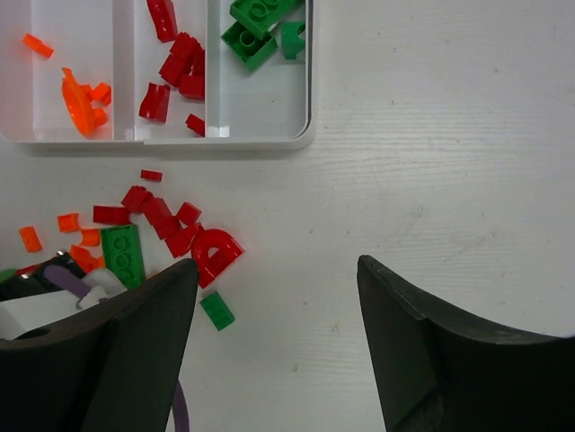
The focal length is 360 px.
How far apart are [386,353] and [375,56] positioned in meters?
0.268

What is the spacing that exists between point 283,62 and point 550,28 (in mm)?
219

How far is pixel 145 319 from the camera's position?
0.095m

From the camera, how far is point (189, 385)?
12.95 inches

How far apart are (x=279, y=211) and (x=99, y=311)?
22.9 cm

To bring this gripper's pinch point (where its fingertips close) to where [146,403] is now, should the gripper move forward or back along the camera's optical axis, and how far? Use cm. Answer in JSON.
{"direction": "back", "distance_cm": 5.3}

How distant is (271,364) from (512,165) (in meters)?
0.270

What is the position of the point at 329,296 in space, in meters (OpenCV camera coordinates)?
(0.035, 0.068, 0.313)

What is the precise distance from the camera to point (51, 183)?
33.5cm

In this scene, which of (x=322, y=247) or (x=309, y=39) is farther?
(x=322, y=247)

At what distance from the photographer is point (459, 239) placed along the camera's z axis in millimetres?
300

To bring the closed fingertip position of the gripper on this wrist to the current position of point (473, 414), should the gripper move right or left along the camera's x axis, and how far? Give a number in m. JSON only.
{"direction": "right", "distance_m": 0.037}

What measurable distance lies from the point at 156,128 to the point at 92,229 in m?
0.113

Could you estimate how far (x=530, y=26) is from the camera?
28.7 centimetres

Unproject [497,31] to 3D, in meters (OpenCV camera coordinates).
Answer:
(0.172, -0.154, 0.290)

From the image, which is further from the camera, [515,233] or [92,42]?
[92,42]

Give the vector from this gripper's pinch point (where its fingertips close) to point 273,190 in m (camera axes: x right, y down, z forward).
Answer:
(-0.009, -0.044, 0.165)

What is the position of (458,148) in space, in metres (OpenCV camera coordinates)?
(0.142, -0.059, 0.297)

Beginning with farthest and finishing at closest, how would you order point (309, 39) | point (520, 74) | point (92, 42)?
point (92, 42), point (520, 74), point (309, 39)

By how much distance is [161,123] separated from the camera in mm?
317

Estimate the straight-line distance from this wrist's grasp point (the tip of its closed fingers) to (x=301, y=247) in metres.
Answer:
0.165

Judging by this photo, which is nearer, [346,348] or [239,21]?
[239,21]

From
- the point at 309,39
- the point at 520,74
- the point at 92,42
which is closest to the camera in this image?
the point at 309,39

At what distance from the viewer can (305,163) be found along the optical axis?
0.310m

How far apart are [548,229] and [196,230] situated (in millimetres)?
297

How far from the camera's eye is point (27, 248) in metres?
0.334

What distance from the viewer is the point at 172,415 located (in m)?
0.328
